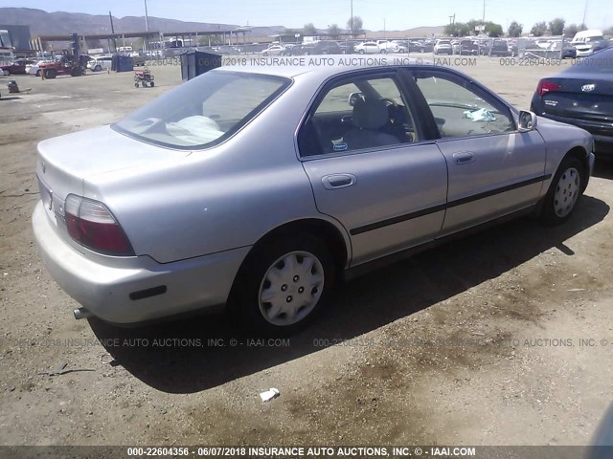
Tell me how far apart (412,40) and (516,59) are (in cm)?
2546

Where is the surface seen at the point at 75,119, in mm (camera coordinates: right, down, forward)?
(-5905, -2824, 12852)

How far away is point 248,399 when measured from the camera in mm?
2654

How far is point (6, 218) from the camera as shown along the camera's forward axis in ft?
17.1

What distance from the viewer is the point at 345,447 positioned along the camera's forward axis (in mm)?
2348

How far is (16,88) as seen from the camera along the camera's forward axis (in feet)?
80.0

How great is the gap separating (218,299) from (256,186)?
65cm

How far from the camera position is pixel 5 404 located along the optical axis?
262 centimetres

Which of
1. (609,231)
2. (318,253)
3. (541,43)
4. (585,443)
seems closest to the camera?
(585,443)

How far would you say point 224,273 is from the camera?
267 centimetres

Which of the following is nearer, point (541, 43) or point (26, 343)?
point (26, 343)

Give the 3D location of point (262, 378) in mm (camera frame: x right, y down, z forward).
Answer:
(-243, 831, 2809)

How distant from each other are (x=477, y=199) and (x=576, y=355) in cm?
129

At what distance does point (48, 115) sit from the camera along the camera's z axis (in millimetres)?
14195

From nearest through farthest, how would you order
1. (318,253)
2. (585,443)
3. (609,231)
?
(585,443), (318,253), (609,231)

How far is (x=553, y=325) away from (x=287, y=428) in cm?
191

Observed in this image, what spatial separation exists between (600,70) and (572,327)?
4.38m

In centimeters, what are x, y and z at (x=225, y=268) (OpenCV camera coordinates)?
(-43, 20, 266)

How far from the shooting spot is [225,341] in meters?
3.12

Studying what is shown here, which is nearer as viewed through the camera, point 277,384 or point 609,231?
point 277,384

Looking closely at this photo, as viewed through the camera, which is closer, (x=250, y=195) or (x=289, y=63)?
(x=250, y=195)

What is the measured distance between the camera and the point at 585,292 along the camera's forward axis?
366 cm

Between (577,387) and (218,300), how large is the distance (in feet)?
6.51
